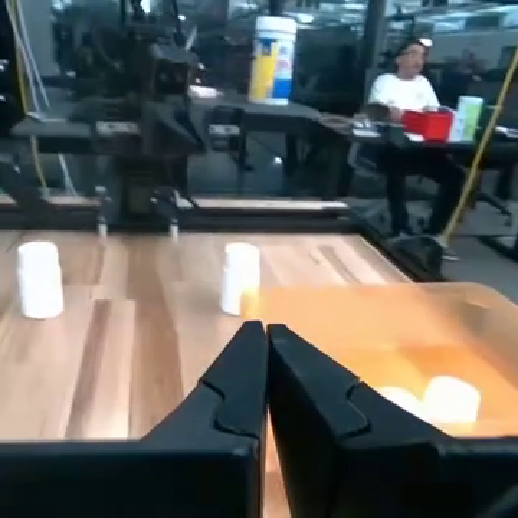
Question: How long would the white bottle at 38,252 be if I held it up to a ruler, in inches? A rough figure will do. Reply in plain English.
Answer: End to end, the white bottle at 38,252 spans about 3 in.

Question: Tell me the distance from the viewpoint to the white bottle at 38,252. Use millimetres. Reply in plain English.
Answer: The white bottle at 38,252 has a depth from the camera of 463 mm.

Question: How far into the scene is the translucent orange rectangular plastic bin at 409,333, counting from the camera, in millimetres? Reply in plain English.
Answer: Measured from the camera, the translucent orange rectangular plastic bin at 409,333 is 468 mm away.

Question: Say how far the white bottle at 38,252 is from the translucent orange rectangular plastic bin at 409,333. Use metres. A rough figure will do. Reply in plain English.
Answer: A straight line from the white bottle at 38,252 to the translucent orange rectangular plastic bin at 409,333 would be 0.38 m long.

